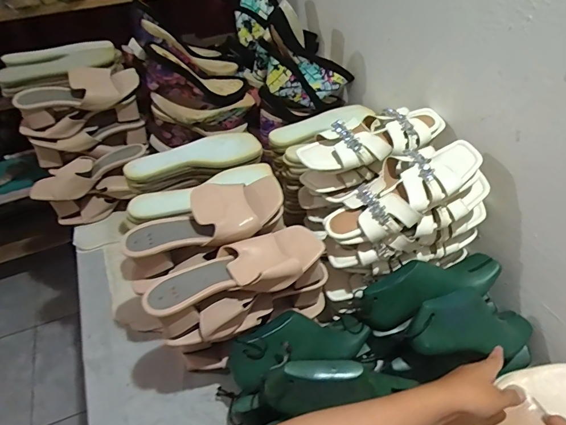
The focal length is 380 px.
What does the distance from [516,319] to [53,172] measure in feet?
3.004

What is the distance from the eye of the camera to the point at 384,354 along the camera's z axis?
635 mm

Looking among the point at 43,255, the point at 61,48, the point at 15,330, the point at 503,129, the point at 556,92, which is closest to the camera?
the point at 556,92

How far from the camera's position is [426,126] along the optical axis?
626mm

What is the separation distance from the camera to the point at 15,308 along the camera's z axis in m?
1.418

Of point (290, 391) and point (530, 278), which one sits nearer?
point (290, 391)

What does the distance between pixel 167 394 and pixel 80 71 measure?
24.68 inches

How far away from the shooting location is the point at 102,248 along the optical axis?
2.609 feet

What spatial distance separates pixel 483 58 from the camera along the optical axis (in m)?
0.551

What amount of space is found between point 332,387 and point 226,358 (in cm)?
17.3

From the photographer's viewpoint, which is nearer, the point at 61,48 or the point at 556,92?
the point at 556,92

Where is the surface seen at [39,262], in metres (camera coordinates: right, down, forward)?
(-0.995, 0.204, 1.565)

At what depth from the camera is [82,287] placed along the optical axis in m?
0.739

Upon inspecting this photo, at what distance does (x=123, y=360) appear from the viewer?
63.3 centimetres

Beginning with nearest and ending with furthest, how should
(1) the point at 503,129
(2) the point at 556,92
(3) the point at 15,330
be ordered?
(2) the point at 556,92, (1) the point at 503,129, (3) the point at 15,330

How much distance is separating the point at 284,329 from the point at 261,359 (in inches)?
1.97

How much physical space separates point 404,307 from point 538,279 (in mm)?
205

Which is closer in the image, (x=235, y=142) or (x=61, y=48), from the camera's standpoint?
(x=235, y=142)

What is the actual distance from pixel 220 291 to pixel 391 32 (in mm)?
573

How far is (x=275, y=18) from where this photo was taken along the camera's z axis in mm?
770

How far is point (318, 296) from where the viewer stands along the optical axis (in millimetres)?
607

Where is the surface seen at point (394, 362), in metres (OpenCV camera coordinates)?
(0.169, 0.228, 0.581)

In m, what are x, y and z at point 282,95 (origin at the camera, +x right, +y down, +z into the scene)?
(-0.001, -0.257, 0.846)
